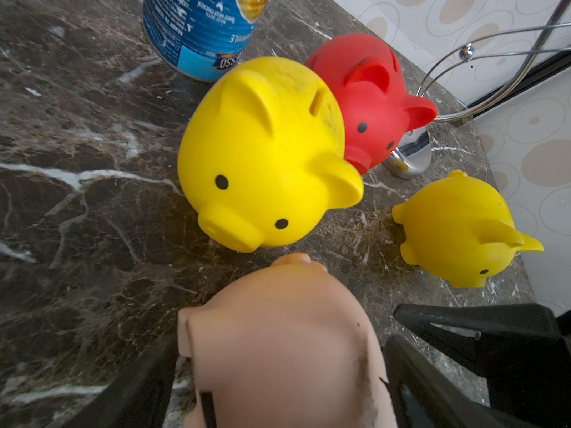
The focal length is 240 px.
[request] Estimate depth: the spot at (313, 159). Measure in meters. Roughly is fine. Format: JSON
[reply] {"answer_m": 0.12}
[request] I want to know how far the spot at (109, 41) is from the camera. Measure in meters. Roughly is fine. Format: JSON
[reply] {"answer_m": 0.18}
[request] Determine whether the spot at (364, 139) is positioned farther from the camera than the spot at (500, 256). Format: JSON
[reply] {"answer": false}
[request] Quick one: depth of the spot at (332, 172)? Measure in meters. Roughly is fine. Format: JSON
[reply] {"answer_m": 0.11}
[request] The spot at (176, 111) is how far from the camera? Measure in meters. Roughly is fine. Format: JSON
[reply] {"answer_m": 0.19}
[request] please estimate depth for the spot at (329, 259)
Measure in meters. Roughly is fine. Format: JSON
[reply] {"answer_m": 0.24}
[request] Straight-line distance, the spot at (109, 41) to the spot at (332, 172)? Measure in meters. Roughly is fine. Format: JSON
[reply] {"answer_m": 0.20}
